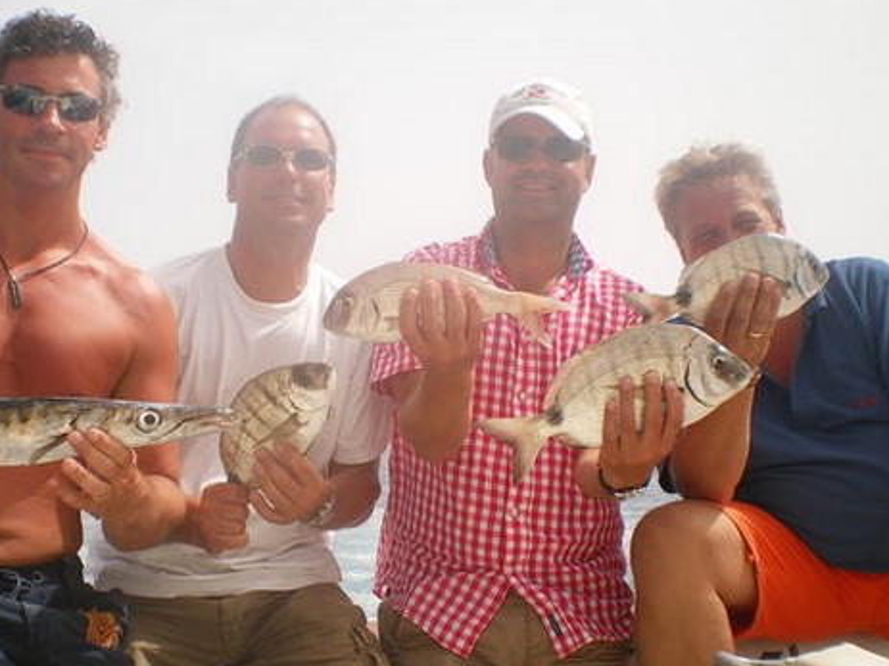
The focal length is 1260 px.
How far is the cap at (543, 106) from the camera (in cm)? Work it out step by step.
Edge pixels: (489, 119), (592, 123)
Physical size ~ 16.9 cm
Size in pixels = sqrt((592 - 489)**2 + (123 - 119)**2) = 103 px
Distance = focal length * physical size / size in pixels = 1260 * 16.9 / 103 = 206.7 cm
